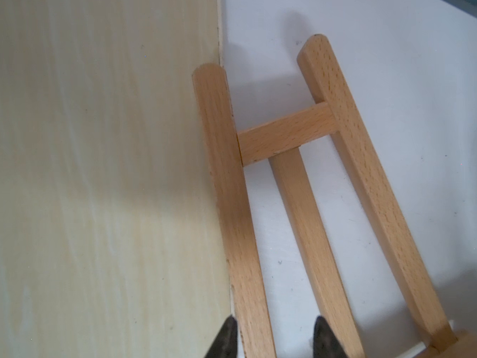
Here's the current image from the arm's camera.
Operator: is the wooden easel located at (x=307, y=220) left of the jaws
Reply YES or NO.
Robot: NO
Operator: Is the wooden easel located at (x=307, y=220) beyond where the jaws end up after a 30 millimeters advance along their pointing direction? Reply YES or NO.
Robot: YES
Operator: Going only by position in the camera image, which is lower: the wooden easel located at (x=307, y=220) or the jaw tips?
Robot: the jaw tips
